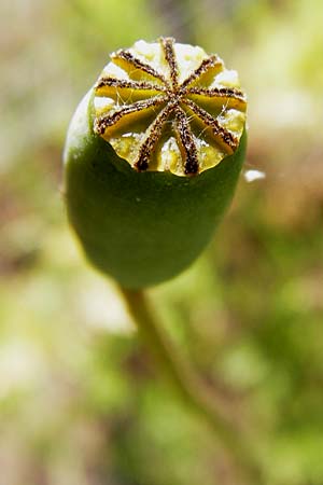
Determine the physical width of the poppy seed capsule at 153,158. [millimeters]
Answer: To fit around the poppy seed capsule at 153,158, the fingers should spread 11 mm.
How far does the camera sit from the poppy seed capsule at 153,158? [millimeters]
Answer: Relative to the camera, the poppy seed capsule at 153,158 sits at a depth of 67 mm.
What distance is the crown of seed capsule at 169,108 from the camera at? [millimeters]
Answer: The crown of seed capsule at 169,108 has a depth from the camera of 68 mm.
